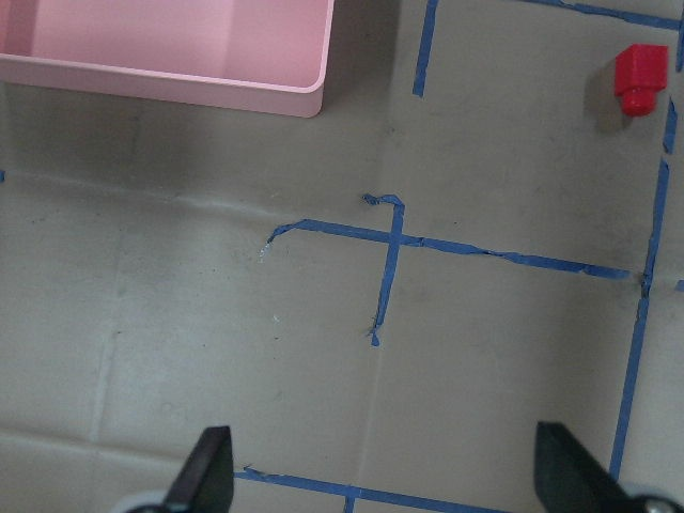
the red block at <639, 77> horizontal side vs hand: Right
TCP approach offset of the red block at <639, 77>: 29.1 cm
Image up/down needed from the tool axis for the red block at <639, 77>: Up
